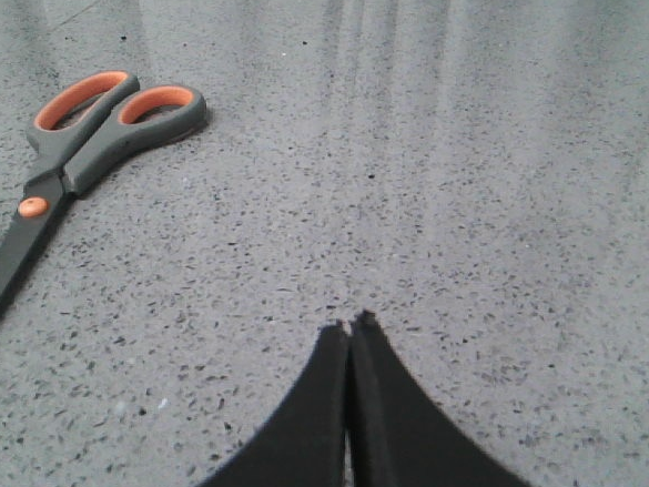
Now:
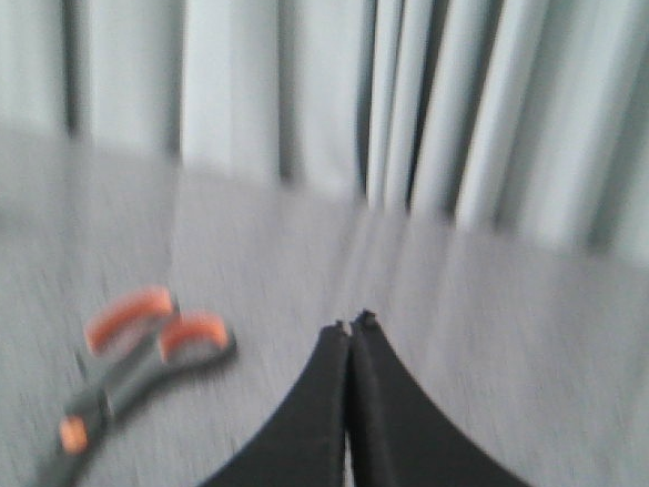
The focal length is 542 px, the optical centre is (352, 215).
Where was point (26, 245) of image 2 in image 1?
out of view
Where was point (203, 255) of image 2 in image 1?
[161, 33]
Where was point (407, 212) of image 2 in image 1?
out of view
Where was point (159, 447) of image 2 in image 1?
[133, 209]
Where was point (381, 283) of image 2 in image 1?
[367, 31]
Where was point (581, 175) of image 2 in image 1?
out of view
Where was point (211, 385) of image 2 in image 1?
[184, 149]
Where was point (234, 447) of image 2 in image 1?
[215, 198]
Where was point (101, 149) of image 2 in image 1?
out of view
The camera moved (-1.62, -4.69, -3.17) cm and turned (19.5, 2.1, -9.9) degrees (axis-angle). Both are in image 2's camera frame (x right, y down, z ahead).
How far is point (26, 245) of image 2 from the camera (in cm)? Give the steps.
Match in image 1: out of view, so can't triangulate
Depth by eye ~ 39.1 cm
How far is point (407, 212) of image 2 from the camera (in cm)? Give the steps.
Match in image 1: out of view, so can't triangulate
Depth by eye ~ 63.6 cm
